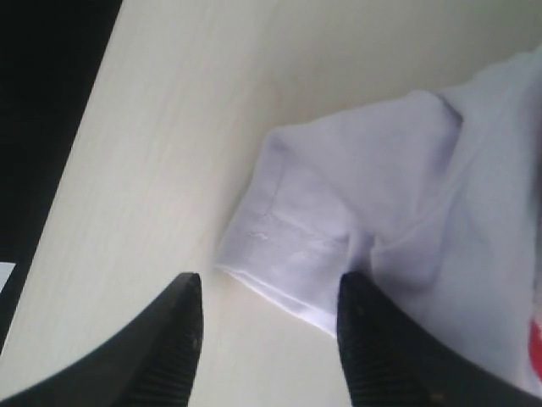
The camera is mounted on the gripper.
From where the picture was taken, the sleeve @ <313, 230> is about 13.3cm away.
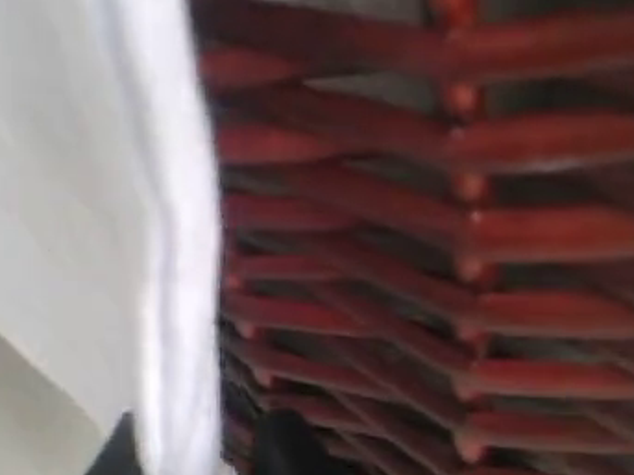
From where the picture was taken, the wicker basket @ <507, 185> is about 10.4cm away.
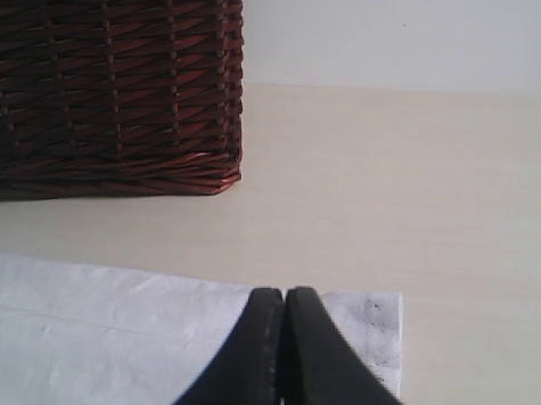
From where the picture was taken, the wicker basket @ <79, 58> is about 40.3cm away.
